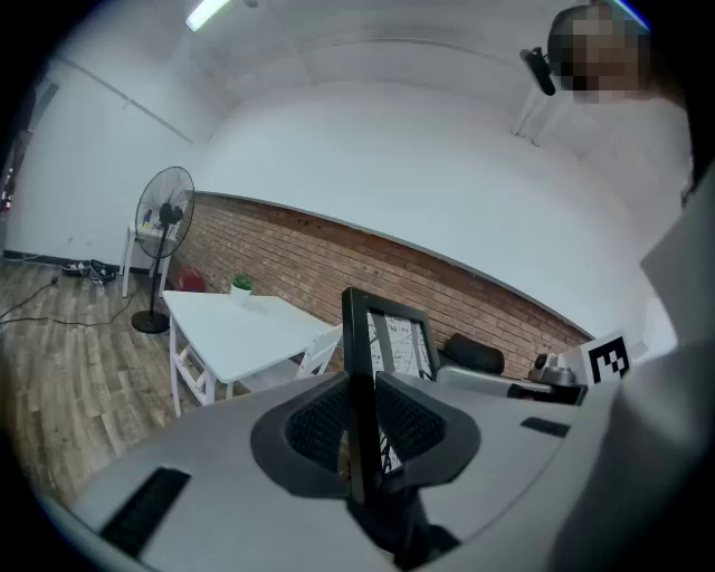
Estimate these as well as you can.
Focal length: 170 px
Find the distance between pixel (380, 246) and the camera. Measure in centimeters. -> 111.6 centimeters
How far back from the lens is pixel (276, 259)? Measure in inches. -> 50.3 inches
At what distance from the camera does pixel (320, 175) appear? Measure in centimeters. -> 110.3 centimeters
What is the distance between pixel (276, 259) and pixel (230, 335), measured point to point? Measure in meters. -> 0.885 meters
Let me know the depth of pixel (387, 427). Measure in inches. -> 3.5 inches
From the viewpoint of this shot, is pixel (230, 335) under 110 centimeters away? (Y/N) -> Y
